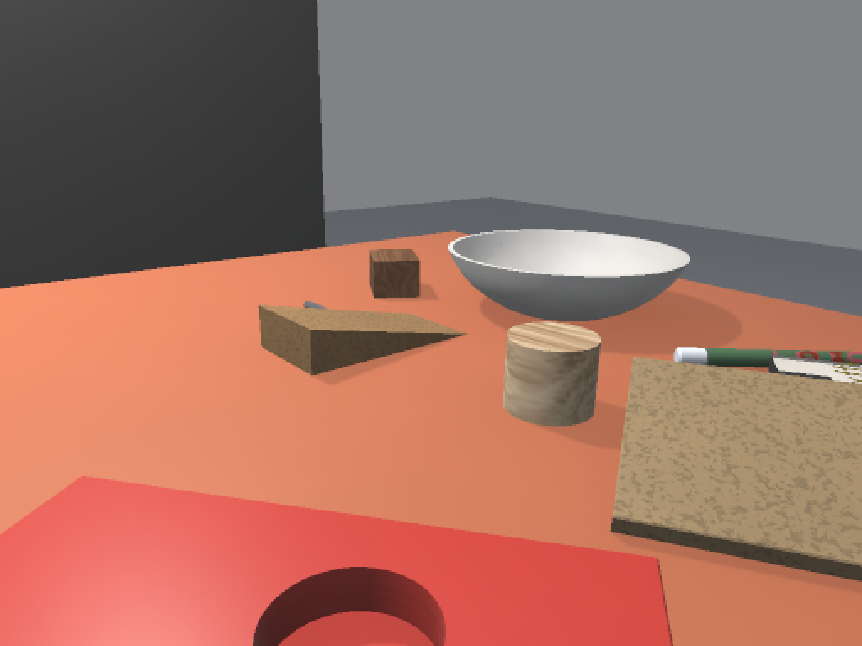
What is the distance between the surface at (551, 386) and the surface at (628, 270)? 8.4 in
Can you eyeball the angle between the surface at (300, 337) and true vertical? 1°
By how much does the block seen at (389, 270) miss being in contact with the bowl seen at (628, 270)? 0.9 in
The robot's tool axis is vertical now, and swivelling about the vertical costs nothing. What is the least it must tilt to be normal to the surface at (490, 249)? 57°
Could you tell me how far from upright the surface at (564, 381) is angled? 0°
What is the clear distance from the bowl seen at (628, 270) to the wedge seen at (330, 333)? 1.2 in
